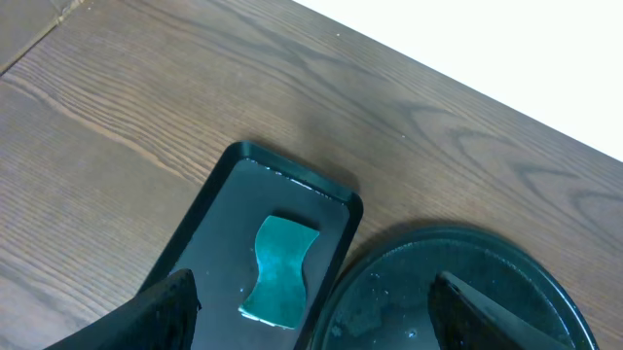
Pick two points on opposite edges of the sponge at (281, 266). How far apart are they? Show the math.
True span ≈ 11.7 cm
Opposite edges: (268, 324), (292, 222)
Span in pixels = √((292 - 268)² + (324 - 222)²) = 105 px
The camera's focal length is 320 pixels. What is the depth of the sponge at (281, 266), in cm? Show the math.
Distance from the camera = focal length × true span / span in pixels = 320 × 11.7 / 105 = 35.7 cm
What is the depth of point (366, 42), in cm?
52.7
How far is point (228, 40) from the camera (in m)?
0.497
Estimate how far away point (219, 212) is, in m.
0.406
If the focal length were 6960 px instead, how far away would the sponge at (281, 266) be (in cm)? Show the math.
Distance from the camera = focal length × true span / span in pixels = 6960 × 11.7 / 105 = 775.5 cm
